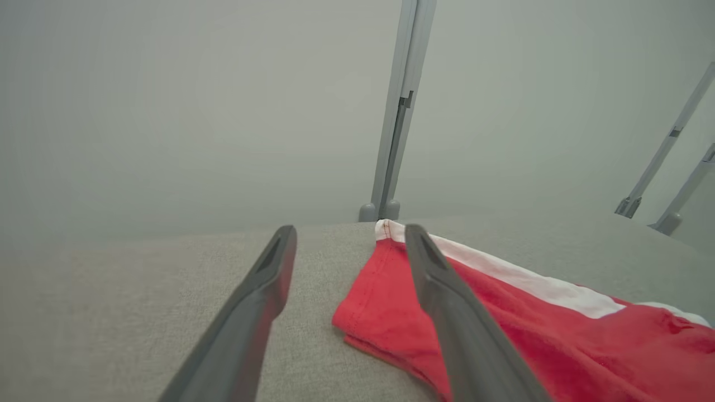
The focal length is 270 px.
Tell me whether the point at (296, 166) is closer to the camera than the point at (164, 286). Yes or no?
no
Please tell me the depth of the point at (434, 29) as seen from the camera. No need to be exact. Write numbers in words.
fifty-two centimetres
Pick the nearer of the point at (209, 269) and the point at (472, 350).
the point at (472, 350)
Could you estimate how far the point at (219, 111) is from the camera? No need to be exact. Write numbers in words.
forty-eight centimetres
How far is the point at (78, 307) from me, looking through this camera? No need to be exact. Write numbers in words.
twenty-one centimetres
Determine the distance from the point at (219, 111) to the point at (209, 269). No need to be exact. Write numbers in words.
thirty-four centimetres
Next, the distance between the point at (434, 29) and the point at (472, 350). No need to be exact. Write numbers in words.
sixty-one centimetres
